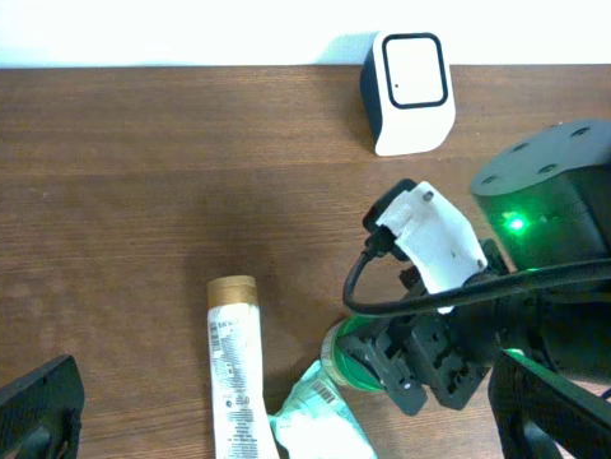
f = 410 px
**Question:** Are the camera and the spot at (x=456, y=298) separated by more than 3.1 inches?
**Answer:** Yes

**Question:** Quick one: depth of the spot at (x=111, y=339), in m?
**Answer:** 0.390 metres

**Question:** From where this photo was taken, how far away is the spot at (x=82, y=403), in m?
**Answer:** 0.096 metres

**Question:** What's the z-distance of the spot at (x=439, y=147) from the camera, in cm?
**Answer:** 53.2 centimetres

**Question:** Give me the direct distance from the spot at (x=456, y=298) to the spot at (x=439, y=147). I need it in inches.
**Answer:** 15.1 inches

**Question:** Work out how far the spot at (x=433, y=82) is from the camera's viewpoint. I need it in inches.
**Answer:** 18.5 inches

